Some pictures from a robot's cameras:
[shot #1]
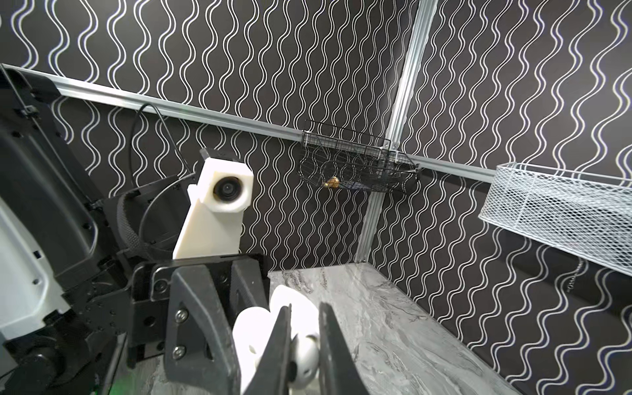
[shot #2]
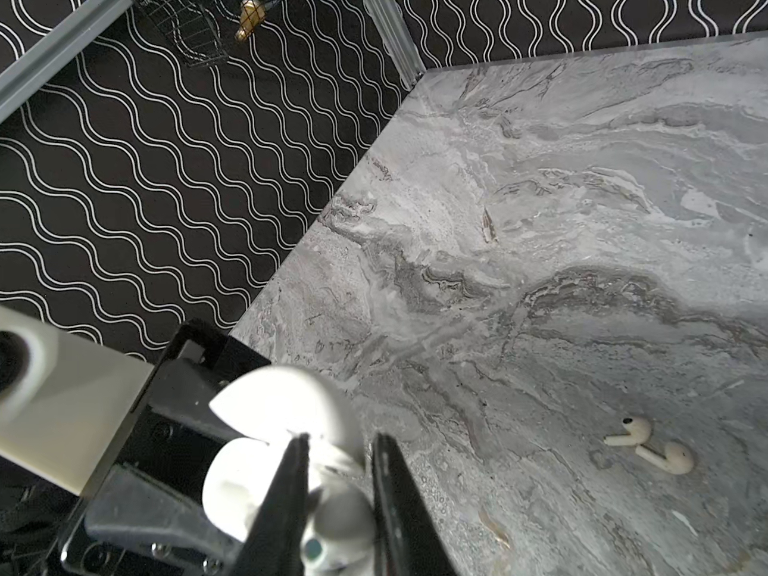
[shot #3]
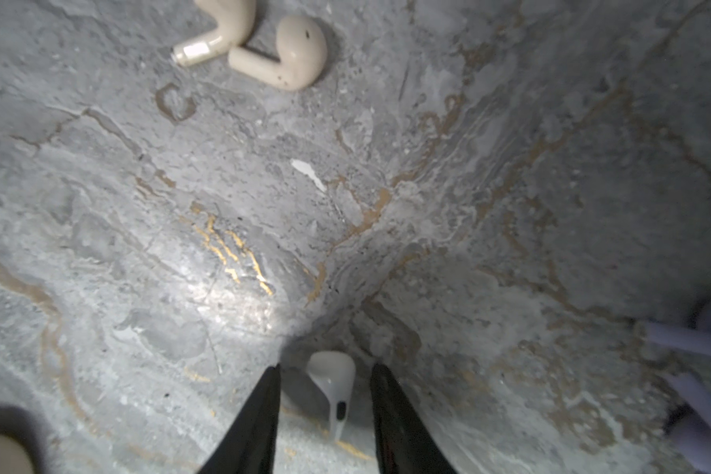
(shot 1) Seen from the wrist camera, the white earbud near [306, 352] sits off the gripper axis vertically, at ten millimetres down.
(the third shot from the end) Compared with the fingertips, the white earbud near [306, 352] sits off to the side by two millimetres right.
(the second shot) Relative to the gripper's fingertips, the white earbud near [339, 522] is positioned zero millimetres right, two millimetres down and twelve millimetres back.
